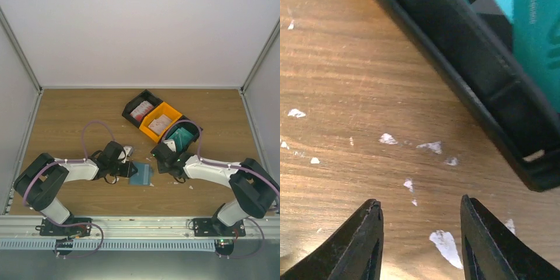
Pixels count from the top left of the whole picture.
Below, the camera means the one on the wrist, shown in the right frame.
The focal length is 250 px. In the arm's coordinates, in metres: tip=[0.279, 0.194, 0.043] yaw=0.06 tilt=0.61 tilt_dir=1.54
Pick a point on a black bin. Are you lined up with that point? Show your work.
Black bin: at (484, 70)
Where the gripper would land, going straight down: (418, 201)
Error right in the image ≈ 0.025 m
Error up in the image ≈ 0.056 m
Image right, in the arm's axes = (cos(yaw), sin(yaw)) = (cos(0.06), sin(0.06)) = (0.998, 0.060)
Image up, in the arm's axes = (-sin(yaw), cos(yaw)) = (-0.060, 0.998)
Move = error right · image right + error up · image up = 0.025 · (0.998, 0.060) + 0.056 · (-0.060, 0.998) = (0.022, 0.057) m
New position = tip + move = (0.279, 0.194) + (0.022, 0.057) = (0.301, 0.251) m
Distance to move = √(0.022² + 0.057²) = 0.061 m
Lined up (within 0.02 m)? 0.061 ≥ 0.02, so no
